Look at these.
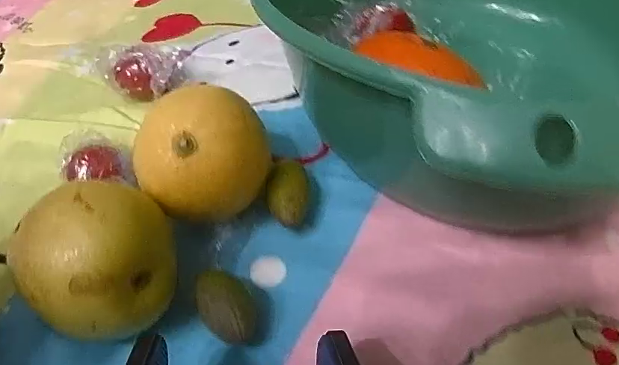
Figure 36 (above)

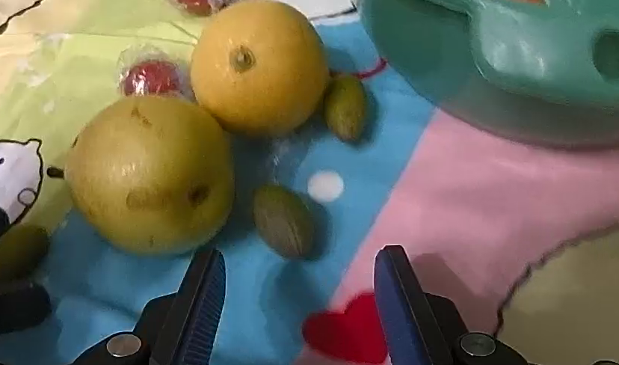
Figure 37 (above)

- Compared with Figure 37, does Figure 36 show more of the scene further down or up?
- Up
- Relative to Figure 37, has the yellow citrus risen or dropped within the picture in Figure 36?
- Dropped
